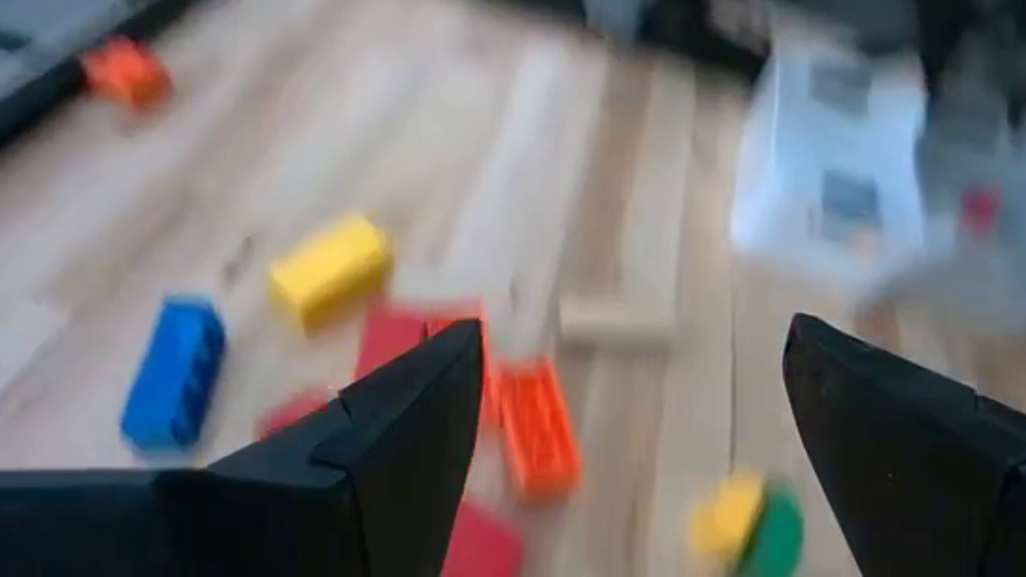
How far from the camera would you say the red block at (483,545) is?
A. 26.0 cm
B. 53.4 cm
A
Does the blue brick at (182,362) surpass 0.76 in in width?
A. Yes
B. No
A
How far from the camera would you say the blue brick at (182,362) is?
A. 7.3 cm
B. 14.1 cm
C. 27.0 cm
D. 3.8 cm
C
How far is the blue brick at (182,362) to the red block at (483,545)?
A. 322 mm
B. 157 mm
B
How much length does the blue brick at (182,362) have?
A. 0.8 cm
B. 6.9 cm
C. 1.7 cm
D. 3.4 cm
B
